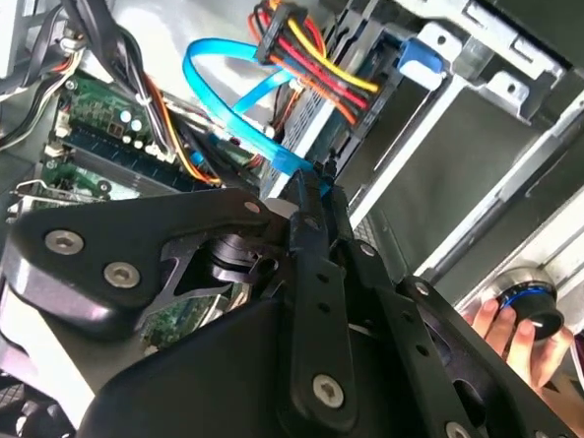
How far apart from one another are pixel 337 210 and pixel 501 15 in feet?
0.277

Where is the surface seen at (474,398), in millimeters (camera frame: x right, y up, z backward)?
(45, -45, -97)

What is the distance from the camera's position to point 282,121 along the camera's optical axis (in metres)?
0.242

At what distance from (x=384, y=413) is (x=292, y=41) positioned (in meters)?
0.130

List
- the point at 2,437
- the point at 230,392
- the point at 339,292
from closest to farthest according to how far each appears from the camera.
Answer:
the point at 230,392
the point at 339,292
the point at 2,437

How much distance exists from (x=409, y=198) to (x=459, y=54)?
134 mm

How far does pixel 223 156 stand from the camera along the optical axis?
264 millimetres

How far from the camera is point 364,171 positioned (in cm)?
17.7

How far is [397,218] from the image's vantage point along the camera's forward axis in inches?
10.90

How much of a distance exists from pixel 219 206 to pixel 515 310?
39.5cm

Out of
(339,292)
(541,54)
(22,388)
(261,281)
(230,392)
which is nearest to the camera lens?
(230,392)

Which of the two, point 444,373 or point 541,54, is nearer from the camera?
point 444,373

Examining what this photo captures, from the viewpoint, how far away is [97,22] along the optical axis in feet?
0.561

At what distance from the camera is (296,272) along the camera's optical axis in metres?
0.089

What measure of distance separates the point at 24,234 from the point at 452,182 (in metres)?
0.220

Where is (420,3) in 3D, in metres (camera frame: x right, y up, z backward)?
(0.042, 0.071, -0.128)

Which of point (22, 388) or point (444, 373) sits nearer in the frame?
point (444, 373)

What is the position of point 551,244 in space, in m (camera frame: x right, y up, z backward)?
(0.267, -0.026, -0.400)

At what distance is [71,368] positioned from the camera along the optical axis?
0.061 meters

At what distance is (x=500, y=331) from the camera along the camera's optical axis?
0.396 metres

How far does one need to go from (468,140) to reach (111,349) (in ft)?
0.734

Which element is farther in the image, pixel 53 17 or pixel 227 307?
pixel 227 307

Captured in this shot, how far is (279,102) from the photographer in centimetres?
25.9
